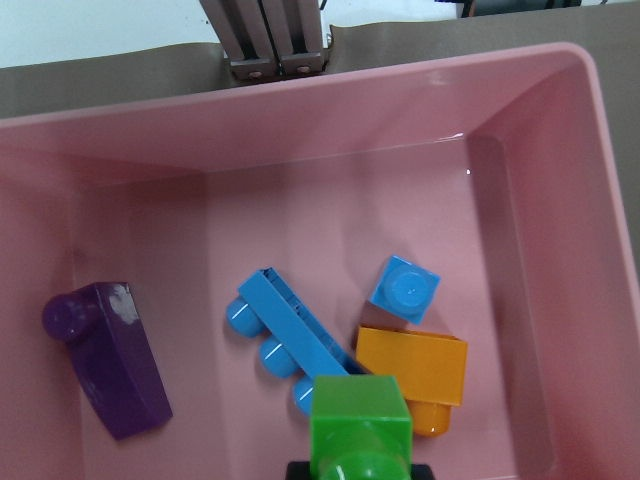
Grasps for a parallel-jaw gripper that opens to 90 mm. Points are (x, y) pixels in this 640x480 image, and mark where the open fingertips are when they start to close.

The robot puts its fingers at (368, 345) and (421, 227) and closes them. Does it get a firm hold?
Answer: Yes

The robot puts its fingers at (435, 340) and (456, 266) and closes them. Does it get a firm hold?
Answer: No

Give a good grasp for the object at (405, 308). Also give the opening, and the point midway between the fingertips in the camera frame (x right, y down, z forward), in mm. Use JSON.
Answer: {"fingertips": [[362, 270], [443, 308]], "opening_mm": 52, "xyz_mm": [48, 30, 276]}

